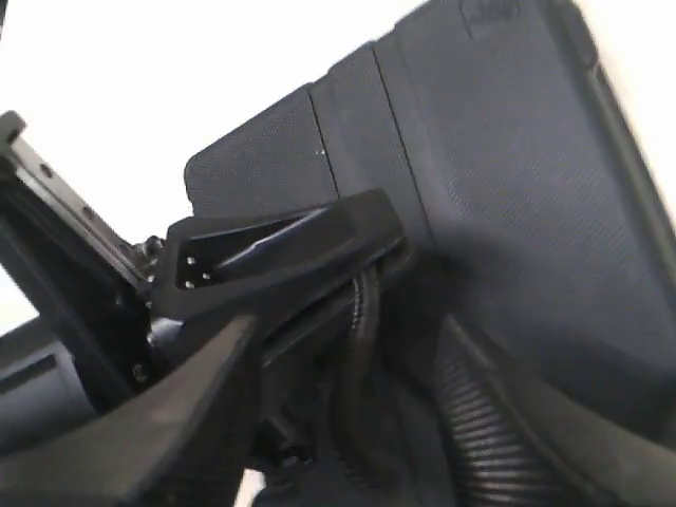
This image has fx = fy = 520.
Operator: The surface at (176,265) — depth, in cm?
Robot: 17 centimeters
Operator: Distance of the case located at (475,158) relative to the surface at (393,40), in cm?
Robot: 7 centimeters
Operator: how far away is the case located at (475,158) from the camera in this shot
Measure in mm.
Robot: 210 millimeters
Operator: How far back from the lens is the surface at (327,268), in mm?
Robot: 156 millimeters
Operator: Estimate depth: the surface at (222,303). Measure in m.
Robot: 0.15 meters
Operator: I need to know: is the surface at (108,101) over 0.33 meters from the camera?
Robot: yes
